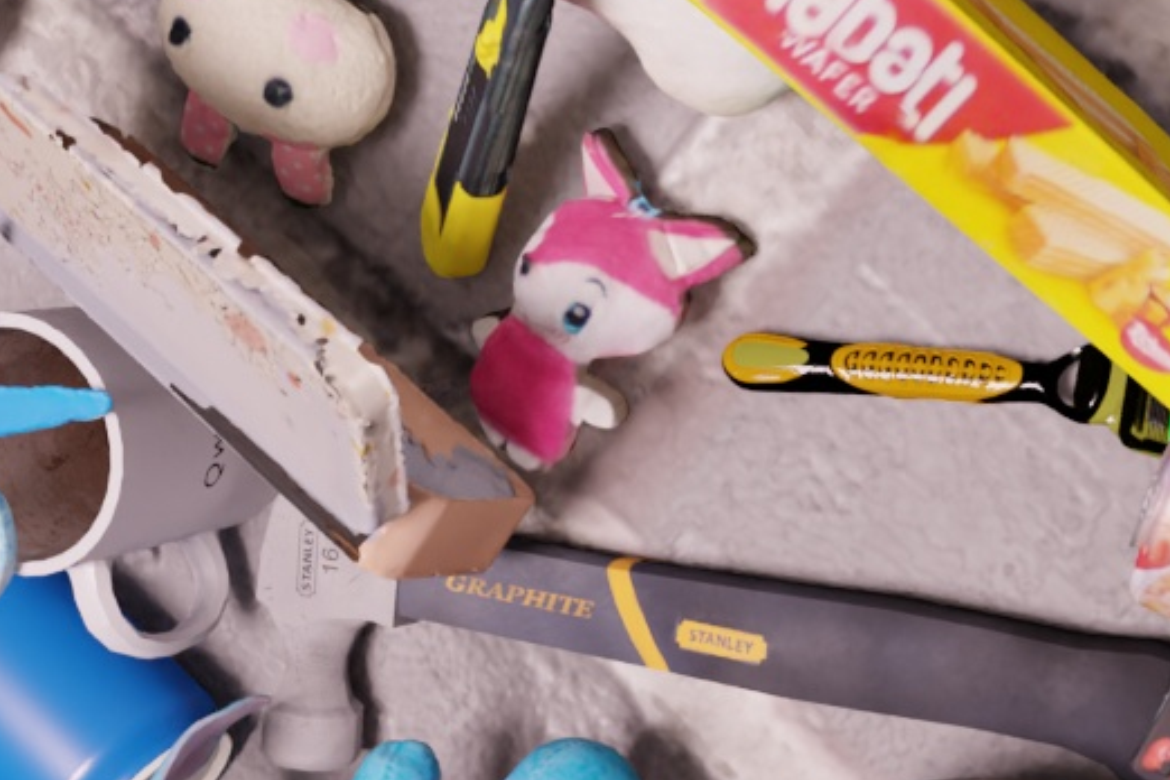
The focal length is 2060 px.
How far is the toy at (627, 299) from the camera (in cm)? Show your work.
Edge pixels: (708, 216), (520, 468)
Physical size: about 9.6 cm
Apparent size = sqrt((708 - 520)^2 + (468 - 216)^2) = 314 px
Distance = focal length * physical size / apparent size = 2060 * 9.6 / 314 = 63.0 cm
